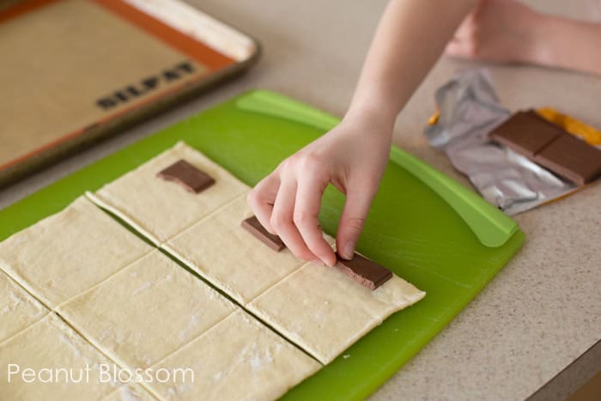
Q: the depth at the silver foil wrapper at x=483, y=154? Reply in plain English.
A: Somewhere near 30.2 inches.
Q: Determine the distance from the surface at x=75, y=305 to the square of dough at x=146, y=312. Reply in plain English.
A: roughly 1.5 inches
Q: Taking depth into account, what's the distance between the silver foil wrapper at x=483, y=154 and the surface at x=3, y=307? Reply in plain English.
A: It comes to 12.4 inches.
